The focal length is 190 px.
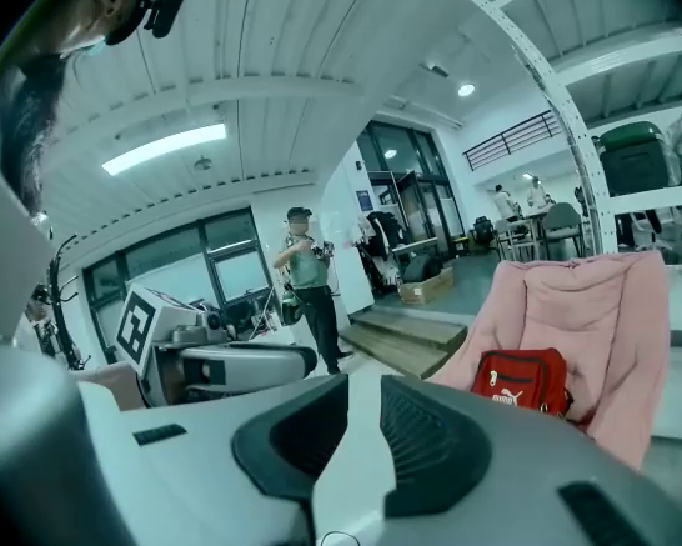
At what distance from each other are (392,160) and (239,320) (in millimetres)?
4939

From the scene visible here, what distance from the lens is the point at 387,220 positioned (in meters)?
3.468

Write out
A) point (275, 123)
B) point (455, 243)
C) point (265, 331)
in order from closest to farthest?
point (275, 123) → point (265, 331) → point (455, 243)

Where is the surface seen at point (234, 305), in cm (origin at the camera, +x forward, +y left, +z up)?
(297.8, 179.2, -51.7)

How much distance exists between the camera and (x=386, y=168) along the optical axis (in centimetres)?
426.2

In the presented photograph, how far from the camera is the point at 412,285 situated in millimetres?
2264

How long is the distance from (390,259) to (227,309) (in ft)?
9.736

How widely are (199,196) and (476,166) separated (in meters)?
7.263

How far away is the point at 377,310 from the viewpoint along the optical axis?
278.4 centimetres

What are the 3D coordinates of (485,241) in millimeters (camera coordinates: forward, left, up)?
(4002, -3614, 855)

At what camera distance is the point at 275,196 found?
3071 millimetres

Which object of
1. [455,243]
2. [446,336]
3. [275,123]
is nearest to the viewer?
[446,336]

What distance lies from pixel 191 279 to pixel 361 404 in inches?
126.07

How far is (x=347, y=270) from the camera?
298.2 centimetres

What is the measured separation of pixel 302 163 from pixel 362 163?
1.500m

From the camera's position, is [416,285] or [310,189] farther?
[310,189]

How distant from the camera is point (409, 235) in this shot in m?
3.834

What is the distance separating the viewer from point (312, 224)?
291.3 centimetres

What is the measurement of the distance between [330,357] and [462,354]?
142.7 cm

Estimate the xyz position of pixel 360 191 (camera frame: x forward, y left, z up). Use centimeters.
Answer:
(366.9, -36.5, 163.5)

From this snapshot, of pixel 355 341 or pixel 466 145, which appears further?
pixel 466 145

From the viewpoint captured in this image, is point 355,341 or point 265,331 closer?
point 355,341

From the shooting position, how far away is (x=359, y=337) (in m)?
2.335
